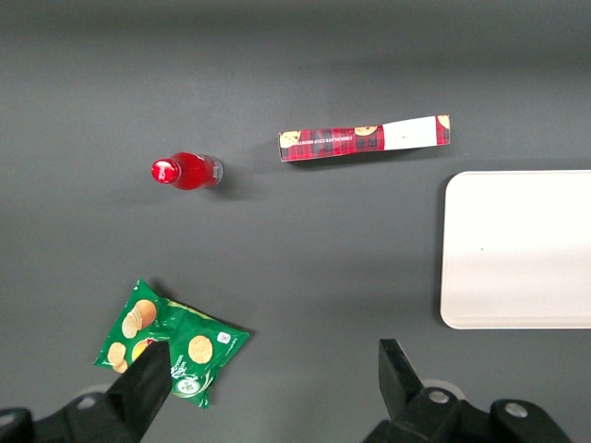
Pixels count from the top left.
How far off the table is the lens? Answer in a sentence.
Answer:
The camera is at 0.587 m.
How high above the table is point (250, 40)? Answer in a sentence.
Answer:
It's 0.000 m up.
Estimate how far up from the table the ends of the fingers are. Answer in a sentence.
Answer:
The drop is 0.432 m.
